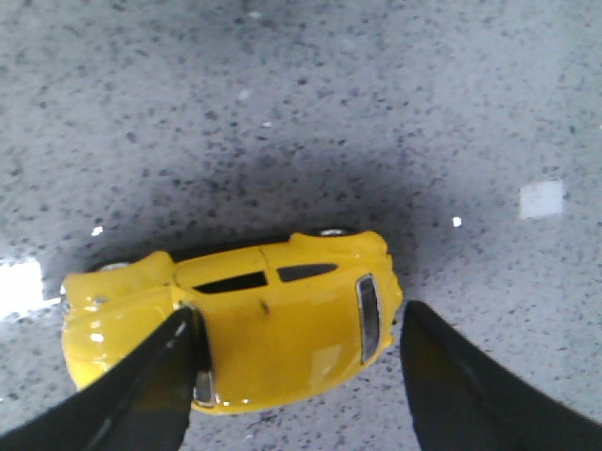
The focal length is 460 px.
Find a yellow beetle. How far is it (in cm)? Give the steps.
Location: (297, 310)
Endpoints: (64, 349), (399, 305)
Size in the image = √((399 - 64)² + (349 - 305)²) = 338 px
True size ≈ 8.9 cm
Distance from the camera = focal length · true size / size in the image = 460 · 8.9 / 338 = 12.1 cm
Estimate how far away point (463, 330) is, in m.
0.178
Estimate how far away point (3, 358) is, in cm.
14.0
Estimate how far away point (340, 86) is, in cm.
15.3
